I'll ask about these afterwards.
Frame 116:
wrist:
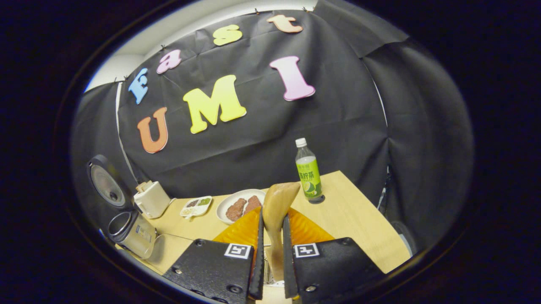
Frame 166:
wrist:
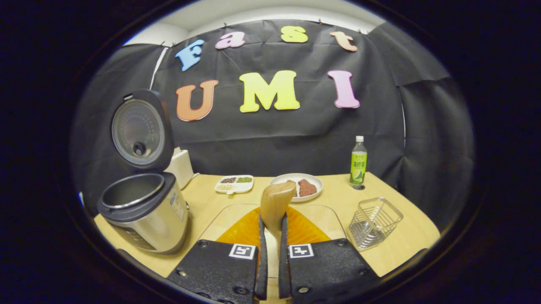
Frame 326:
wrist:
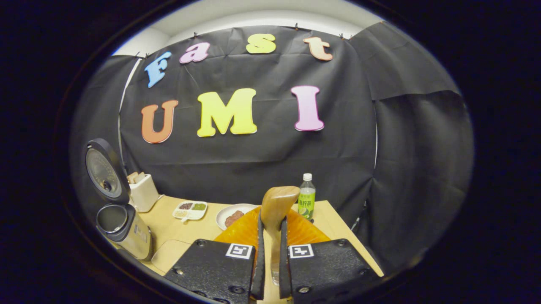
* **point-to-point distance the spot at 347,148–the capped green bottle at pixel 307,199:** 49.5 cm
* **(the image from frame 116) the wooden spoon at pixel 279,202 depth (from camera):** 11.0 cm
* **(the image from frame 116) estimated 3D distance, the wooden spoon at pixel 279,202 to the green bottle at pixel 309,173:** 29.4 cm
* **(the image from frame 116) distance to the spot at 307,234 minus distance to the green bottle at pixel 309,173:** -30.4 cm
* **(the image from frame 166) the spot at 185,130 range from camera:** 70.6 cm
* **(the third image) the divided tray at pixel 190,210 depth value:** 49.4 cm
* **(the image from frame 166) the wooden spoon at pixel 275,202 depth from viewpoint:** 11.3 cm
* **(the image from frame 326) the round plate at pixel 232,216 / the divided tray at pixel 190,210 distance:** 21.5 cm
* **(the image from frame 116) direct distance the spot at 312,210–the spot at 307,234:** 32.5 cm
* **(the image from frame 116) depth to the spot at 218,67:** 59.6 cm
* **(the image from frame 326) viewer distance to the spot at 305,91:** 69.4 cm
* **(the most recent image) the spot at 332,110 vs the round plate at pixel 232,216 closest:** the round plate at pixel 232,216
